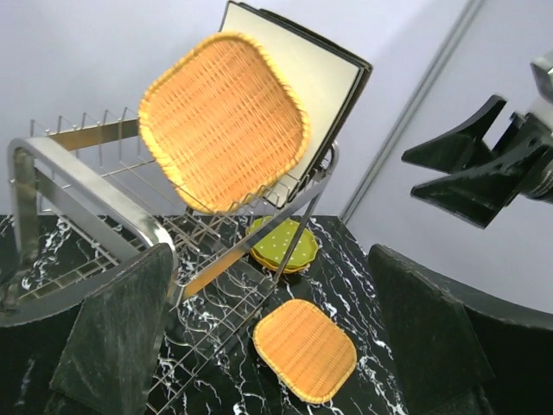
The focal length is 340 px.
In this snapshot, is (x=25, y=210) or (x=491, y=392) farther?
(x=25, y=210)

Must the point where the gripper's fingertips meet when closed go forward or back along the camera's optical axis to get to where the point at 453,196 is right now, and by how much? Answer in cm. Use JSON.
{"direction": "forward", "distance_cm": 19.0}

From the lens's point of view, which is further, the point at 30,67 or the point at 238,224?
the point at 238,224

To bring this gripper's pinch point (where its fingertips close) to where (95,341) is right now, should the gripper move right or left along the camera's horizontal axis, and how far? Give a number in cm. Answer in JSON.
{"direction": "left", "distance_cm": 4.4}

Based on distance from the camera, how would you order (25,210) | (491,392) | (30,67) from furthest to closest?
(30,67) → (25,210) → (491,392)

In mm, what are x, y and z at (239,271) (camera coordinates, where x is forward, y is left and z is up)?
(824, 93, -150)

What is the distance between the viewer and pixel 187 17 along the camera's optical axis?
1.993 ft

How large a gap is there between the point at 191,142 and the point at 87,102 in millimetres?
323

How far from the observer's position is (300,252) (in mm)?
910

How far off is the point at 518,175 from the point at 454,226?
2.007 ft

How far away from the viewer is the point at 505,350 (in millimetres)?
63

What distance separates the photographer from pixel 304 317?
74.3 cm

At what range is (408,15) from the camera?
2.590ft

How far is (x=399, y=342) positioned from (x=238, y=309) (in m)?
0.657

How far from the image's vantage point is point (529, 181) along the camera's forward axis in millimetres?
309

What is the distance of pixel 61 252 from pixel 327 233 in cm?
72.4

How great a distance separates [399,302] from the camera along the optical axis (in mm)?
115

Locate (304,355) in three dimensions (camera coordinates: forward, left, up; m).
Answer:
(0.675, -0.054, -0.292)

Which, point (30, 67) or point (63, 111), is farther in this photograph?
point (63, 111)

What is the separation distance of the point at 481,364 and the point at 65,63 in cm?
71.0

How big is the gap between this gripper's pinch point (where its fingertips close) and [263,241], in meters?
0.763

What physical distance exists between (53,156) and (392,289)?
0.939 feet

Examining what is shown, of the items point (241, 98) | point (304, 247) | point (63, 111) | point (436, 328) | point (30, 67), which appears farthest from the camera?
point (304, 247)

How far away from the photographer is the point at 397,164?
1021 mm

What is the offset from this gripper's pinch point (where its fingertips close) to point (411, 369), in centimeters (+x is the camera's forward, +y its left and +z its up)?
(-4.4, -4.4, -3.1)

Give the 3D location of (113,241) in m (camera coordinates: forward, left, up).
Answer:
(0.302, 0.148, -0.028)

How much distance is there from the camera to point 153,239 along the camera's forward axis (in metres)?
0.251
